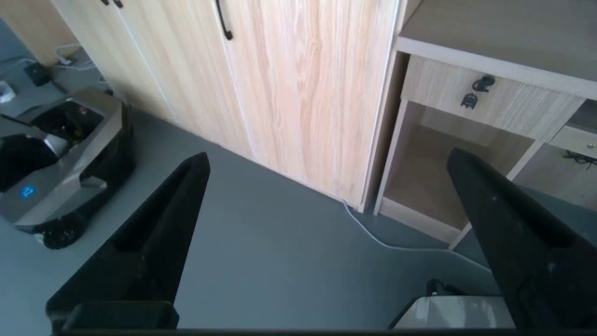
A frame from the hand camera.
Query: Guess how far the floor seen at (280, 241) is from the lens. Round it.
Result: about 106 cm
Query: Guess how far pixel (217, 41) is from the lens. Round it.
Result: about 80 cm
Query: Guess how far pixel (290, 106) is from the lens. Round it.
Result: about 84 cm
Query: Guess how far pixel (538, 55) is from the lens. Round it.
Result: about 54 cm
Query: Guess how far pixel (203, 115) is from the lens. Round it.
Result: about 111 cm
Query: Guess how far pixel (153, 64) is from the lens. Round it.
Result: about 103 cm
